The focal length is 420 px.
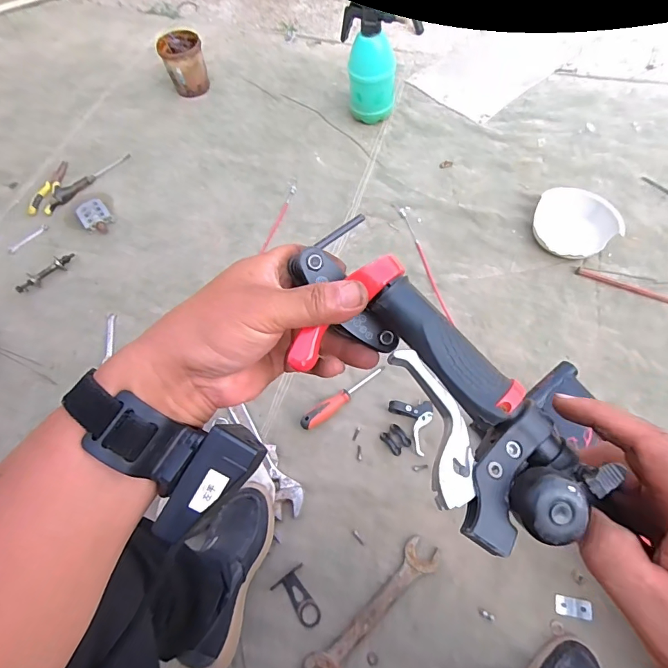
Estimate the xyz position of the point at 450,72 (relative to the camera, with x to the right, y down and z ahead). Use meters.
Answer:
(0.350, -0.785, 1.261)

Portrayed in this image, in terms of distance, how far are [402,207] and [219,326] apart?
2.909 feet

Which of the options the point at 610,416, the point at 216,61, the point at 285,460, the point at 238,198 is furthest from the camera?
the point at 216,61

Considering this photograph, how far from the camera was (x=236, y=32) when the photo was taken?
4.477 ft

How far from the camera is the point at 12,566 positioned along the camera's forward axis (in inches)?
7.66

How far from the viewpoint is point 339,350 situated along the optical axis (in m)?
0.28

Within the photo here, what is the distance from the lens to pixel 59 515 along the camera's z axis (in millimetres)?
207

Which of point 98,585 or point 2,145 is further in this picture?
point 2,145

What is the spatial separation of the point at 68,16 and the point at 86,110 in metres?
0.50

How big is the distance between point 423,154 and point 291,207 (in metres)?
0.38

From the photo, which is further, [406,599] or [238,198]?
[238,198]

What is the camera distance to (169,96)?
1.20 m

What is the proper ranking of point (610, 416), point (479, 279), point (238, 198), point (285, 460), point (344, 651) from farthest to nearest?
point (238, 198), point (479, 279), point (285, 460), point (344, 651), point (610, 416)

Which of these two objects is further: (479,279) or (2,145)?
(2,145)

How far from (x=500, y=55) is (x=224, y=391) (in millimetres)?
1482

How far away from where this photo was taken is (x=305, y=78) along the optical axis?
1.25 metres

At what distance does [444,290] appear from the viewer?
93.5 cm

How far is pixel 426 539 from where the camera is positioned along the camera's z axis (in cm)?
70.4

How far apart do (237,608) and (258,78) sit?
1.33 m

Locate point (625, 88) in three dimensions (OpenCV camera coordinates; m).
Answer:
(0.848, -0.716, 1.223)

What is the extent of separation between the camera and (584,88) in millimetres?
1208

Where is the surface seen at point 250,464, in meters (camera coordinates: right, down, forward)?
(-0.047, 0.074, 0.239)

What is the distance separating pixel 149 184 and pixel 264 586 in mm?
960
